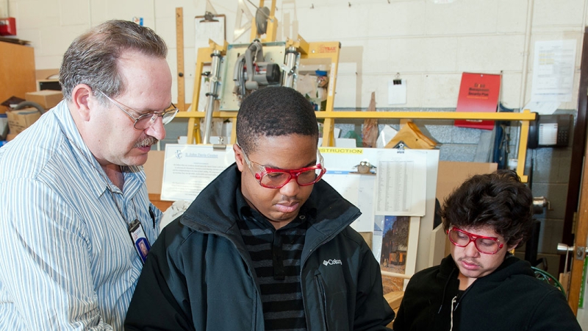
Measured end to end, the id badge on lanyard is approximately 0.4 feet.
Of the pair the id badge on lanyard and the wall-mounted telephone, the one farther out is the wall-mounted telephone.
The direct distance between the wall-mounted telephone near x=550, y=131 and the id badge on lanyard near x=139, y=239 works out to 6.5 feet.
